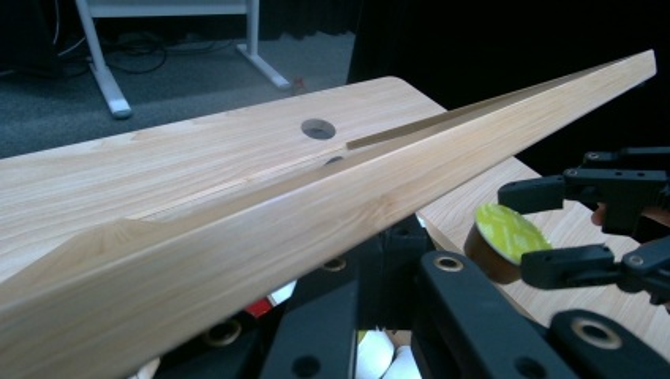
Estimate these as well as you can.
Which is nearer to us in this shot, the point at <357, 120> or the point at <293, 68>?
point at <357, 120>
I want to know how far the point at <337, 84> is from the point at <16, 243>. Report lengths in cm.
182.7
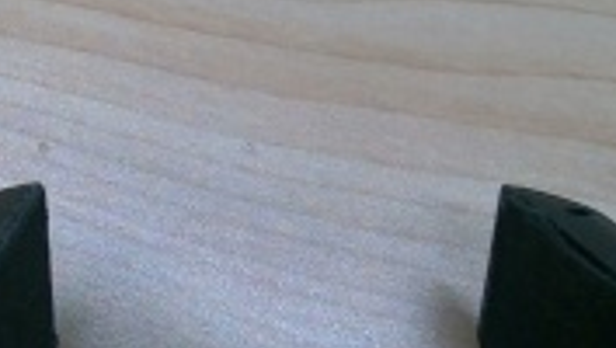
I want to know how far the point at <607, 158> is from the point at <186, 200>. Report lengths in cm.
6.8
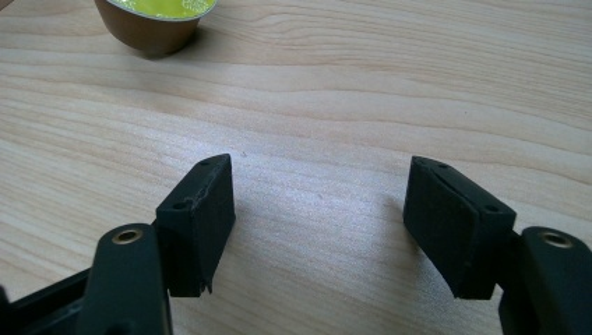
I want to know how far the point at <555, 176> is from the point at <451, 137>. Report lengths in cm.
4.0
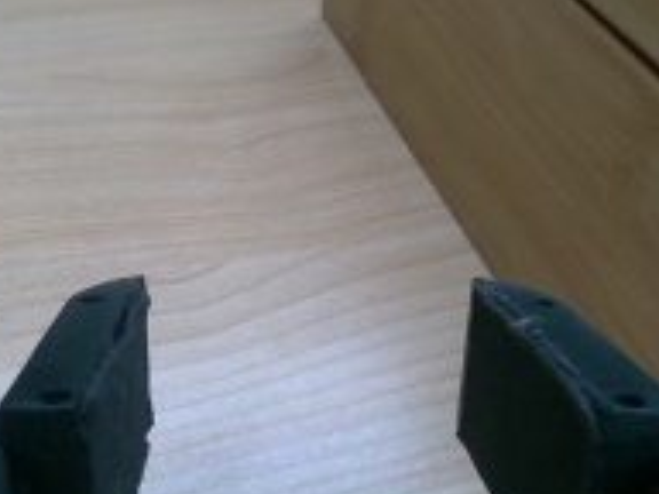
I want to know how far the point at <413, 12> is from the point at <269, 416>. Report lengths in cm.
13.4
